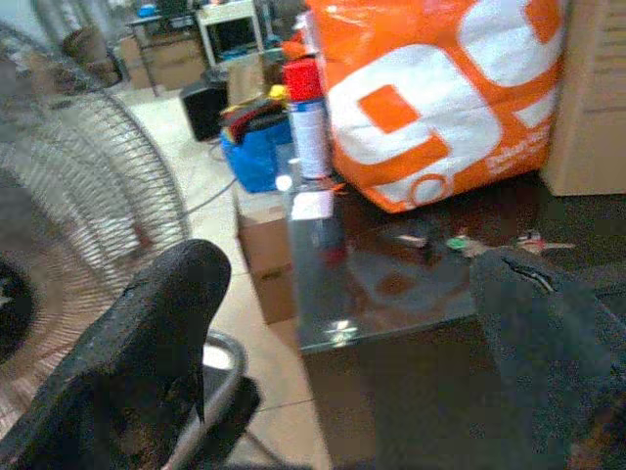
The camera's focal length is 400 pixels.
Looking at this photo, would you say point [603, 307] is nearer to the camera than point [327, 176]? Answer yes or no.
Yes.
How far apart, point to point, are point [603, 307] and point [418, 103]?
457 millimetres.
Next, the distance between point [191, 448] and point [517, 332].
517 millimetres.
